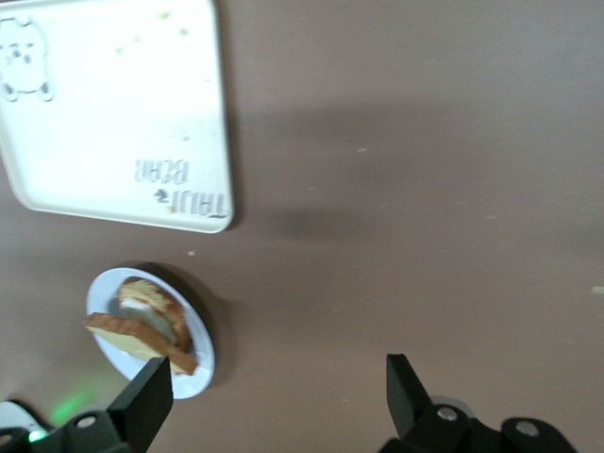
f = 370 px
**Question:** I'd like to know the distance between pixel (399, 48) and the plate near (203, 362).
**Answer:** approx. 450 mm

**Question:** Roughly how far is pixel (3, 163) from pixel (281, 279) in the actual scene?
**Answer:** approx. 481 mm

**Question:** How much distance separates the camera from pixel (3, 163)?
**Answer:** approx. 559 mm

